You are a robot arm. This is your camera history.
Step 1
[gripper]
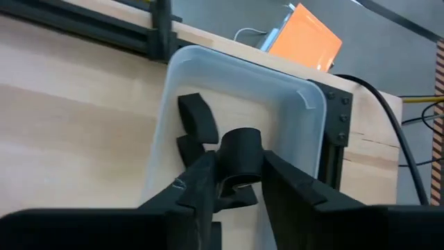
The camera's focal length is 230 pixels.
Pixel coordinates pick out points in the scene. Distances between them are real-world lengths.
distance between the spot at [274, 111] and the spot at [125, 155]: 151 millimeters
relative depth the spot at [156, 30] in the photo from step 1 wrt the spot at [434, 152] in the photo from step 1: -1386 millimeters
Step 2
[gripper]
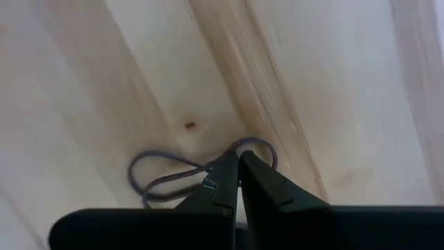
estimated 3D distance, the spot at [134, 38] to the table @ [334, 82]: 97 millimeters
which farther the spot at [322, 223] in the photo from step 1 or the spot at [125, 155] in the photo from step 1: The spot at [125, 155] in the photo from step 1
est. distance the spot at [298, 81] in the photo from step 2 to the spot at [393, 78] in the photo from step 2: 47 millimeters
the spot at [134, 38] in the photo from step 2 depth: 102 millimeters
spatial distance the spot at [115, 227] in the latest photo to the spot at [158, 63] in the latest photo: 85 millimeters
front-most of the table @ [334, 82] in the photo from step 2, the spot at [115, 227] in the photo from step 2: The spot at [115, 227] in the photo from step 2
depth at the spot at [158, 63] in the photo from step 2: 105 millimeters
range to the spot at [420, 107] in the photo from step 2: 114 millimeters
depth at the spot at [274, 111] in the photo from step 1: 239 millimeters
